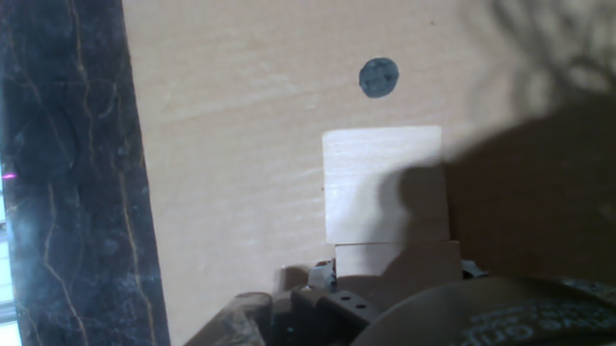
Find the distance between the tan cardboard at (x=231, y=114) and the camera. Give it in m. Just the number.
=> 0.239
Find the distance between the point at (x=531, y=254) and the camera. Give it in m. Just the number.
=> 0.220
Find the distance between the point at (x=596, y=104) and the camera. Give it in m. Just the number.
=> 0.227
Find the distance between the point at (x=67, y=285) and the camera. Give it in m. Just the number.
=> 0.237
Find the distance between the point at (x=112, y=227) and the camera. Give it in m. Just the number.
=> 0.240
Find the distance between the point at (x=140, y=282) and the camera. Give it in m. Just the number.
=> 0.235
